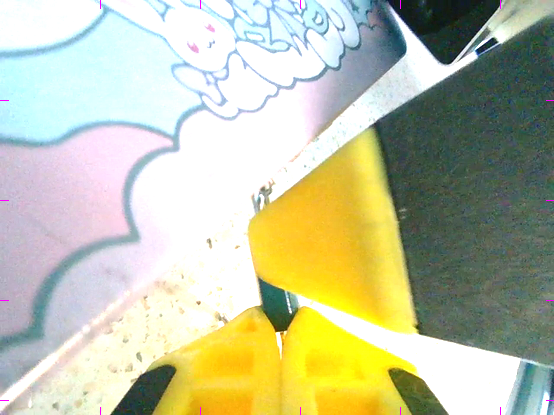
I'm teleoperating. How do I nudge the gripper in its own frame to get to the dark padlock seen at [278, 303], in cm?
left: 0.1, up: 1.0 and forward: 0.0
